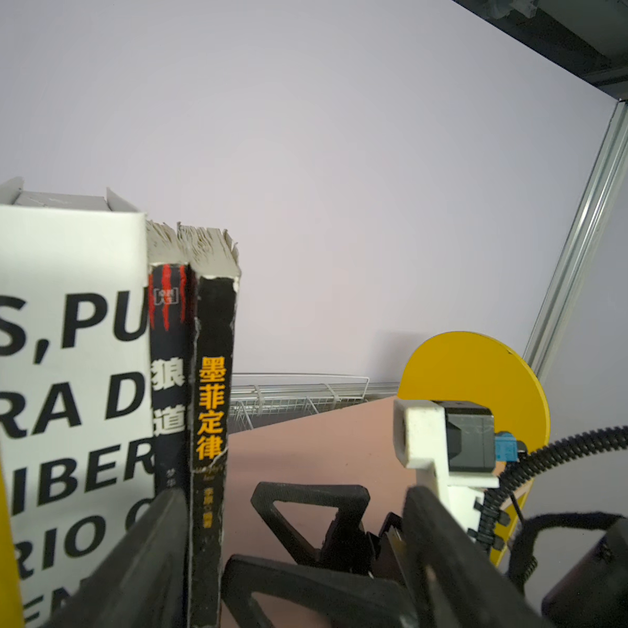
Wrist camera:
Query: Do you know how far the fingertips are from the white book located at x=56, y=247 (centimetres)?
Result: 8.7
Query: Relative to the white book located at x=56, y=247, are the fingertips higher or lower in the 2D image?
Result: lower
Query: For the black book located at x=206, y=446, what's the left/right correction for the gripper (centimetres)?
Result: 2.7 left
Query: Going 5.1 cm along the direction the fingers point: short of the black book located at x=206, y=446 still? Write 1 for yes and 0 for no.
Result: 0
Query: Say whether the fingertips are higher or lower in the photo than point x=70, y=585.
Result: higher
